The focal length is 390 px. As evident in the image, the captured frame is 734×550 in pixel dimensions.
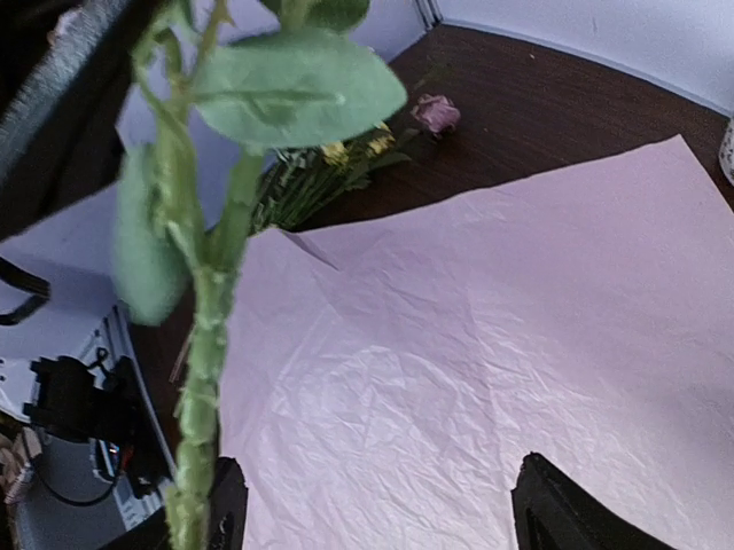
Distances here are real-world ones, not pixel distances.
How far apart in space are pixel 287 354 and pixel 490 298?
180 mm

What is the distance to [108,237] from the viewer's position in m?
0.48

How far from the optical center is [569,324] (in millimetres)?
278

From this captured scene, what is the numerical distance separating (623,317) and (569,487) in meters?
0.25

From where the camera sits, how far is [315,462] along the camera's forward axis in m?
0.30

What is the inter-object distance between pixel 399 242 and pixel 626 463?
273mm

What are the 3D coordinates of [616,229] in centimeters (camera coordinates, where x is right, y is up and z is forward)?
(21.3, 3.7, 29.3)

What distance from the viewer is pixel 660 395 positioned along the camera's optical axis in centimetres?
22.3

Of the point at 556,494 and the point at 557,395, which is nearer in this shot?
the point at 556,494

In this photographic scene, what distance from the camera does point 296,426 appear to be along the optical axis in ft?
1.01

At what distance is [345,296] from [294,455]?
0.15 m

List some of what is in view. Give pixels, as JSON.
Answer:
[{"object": "leafy green stem", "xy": [201, 367]}]

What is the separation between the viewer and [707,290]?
236mm

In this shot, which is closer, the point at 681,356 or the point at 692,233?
the point at 681,356

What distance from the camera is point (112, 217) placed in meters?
0.47

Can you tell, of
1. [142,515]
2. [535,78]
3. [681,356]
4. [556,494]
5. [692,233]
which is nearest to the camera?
[556,494]

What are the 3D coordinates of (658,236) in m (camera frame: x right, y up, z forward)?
(0.248, 0.031, 0.274)

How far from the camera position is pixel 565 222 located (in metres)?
0.32
